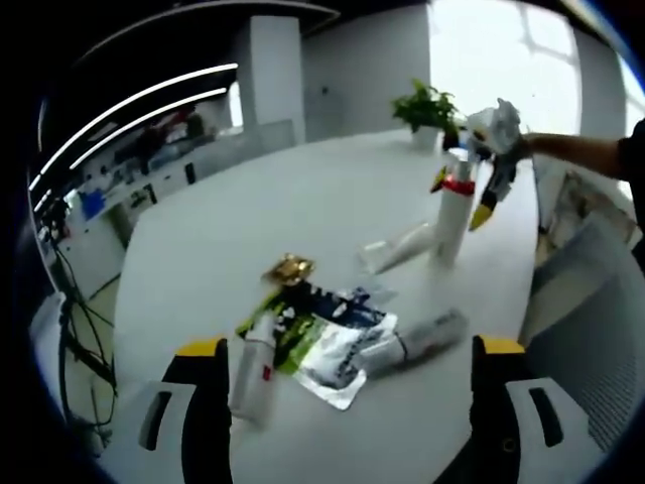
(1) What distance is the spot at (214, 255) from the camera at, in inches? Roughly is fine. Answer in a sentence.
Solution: I'd say 14 inches.
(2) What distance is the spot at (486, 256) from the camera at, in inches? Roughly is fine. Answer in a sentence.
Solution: I'd say 12 inches.
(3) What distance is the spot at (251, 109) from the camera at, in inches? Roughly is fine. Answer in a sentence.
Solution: I'd say 79 inches.
